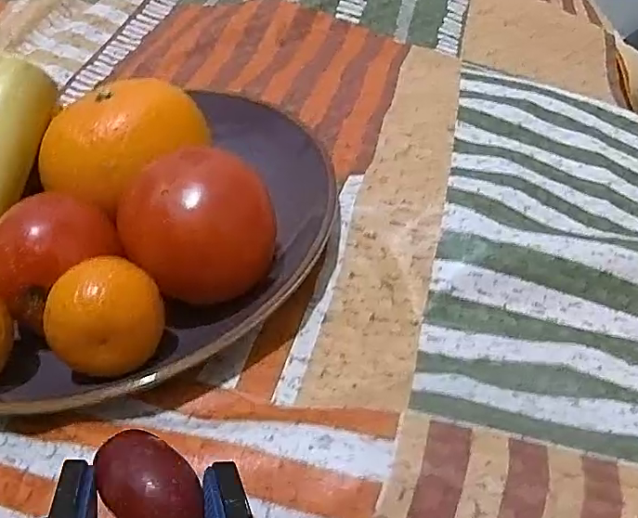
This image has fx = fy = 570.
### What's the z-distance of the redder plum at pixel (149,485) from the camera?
102 mm.

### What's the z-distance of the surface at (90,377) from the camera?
156 mm.

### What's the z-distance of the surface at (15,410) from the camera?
140 mm.

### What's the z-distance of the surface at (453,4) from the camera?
391 mm.

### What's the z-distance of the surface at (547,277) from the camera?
203 mm.

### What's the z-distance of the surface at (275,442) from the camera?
148 mm.

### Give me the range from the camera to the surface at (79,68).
321 mm.

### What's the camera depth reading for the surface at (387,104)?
281 mm.

